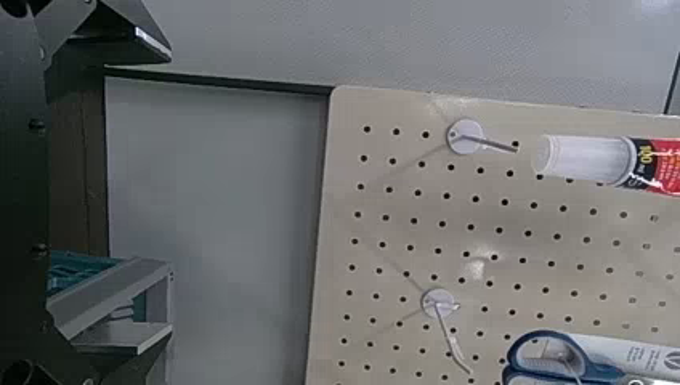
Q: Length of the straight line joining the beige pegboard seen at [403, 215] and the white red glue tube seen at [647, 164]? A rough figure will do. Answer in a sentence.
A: I get 19cm.
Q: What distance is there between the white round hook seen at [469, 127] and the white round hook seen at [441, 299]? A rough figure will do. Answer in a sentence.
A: It's about 18cm.
